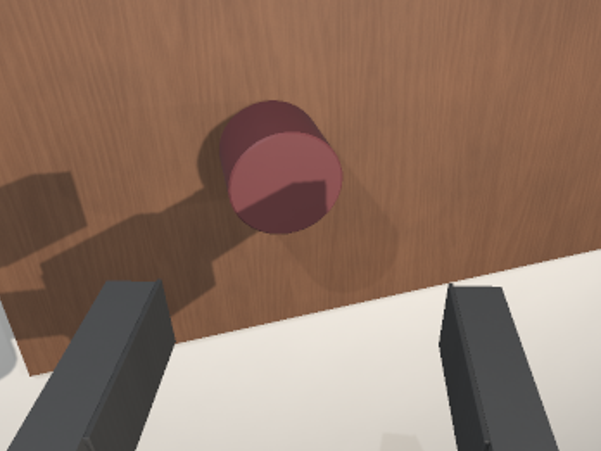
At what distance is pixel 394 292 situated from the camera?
317 mm

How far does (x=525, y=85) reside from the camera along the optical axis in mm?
257

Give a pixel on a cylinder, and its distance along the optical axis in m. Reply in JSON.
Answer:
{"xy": [278, 168], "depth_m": 0.206}

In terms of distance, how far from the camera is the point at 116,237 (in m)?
0.251

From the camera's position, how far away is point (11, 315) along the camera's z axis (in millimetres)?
261

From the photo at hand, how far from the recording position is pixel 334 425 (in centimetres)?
37.5

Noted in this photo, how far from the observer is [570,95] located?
0.268m

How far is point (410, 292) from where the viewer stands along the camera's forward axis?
12.74 inches
